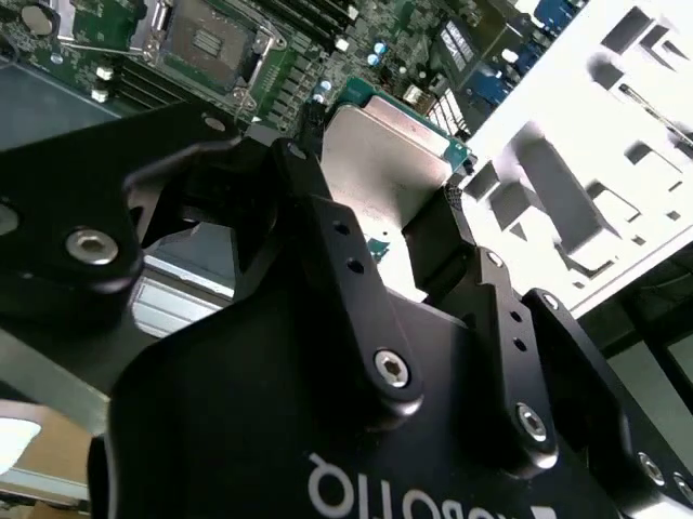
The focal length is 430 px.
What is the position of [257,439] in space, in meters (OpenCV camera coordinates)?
(-0.012, 0.025, 0.059)

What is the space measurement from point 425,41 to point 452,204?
228mm

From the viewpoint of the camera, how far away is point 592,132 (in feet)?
1.215

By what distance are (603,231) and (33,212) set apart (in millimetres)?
301

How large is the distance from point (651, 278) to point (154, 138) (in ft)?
6.185

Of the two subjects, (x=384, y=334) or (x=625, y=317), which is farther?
(x=625, y=317)

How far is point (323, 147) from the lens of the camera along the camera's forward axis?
14.4 cm

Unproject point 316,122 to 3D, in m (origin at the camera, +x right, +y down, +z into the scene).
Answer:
(-0.009, -0.044, 0.139)

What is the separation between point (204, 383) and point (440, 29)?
0.322 m

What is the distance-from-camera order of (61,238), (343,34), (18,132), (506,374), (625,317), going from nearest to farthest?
(61,238) < (506,374) < (343,34) < (18,132) < (625,317)

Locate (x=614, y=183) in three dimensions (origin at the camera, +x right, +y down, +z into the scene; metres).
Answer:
(0.256, -0.071, 0.402)

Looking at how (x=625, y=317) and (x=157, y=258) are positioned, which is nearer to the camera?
(x=157, y=258)

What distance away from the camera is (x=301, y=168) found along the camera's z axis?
108mm

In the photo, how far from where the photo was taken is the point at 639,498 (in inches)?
3.40

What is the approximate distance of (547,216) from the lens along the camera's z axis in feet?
1.418

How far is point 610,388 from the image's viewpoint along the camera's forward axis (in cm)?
10.3

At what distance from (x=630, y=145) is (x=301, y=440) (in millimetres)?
431

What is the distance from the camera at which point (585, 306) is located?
518 millimetres

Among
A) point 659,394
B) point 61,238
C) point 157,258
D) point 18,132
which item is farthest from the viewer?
point 659,394

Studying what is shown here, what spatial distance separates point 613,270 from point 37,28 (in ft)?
1.940

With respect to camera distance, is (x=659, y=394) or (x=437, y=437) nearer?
(x=437, y=437)

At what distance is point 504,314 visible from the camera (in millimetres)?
101

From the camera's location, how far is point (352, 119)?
0.141 meters
